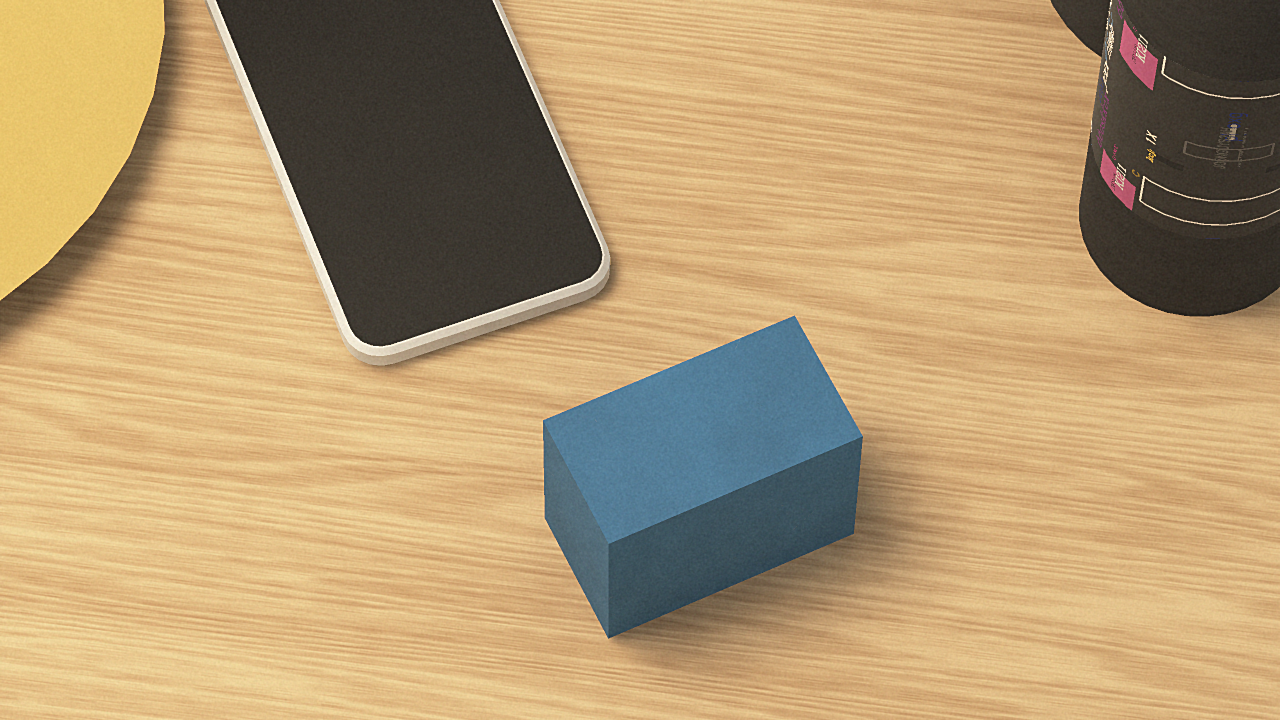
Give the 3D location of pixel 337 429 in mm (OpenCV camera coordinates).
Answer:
(-77, 18, 1361)

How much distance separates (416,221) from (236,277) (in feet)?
0.160

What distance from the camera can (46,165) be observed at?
138.4 centimetres

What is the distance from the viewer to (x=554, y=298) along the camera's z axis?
1.372 meters

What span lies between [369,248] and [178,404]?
0.210 ft

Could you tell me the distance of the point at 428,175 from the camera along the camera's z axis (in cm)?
138.8

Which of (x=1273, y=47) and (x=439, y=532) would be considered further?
(x=439, y=532)

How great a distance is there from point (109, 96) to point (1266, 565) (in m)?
0.323

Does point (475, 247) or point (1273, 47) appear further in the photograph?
point (475, 247)

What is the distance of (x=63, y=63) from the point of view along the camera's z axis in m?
1.401

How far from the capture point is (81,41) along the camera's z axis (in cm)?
140.3

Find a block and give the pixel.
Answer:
(701, 476)

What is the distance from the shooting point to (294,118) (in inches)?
54.97

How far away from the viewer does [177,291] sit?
1.380 metres

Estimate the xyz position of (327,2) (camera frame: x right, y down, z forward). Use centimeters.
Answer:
(-8.3, -9.5, 141.4)

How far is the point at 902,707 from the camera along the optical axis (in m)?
1.324
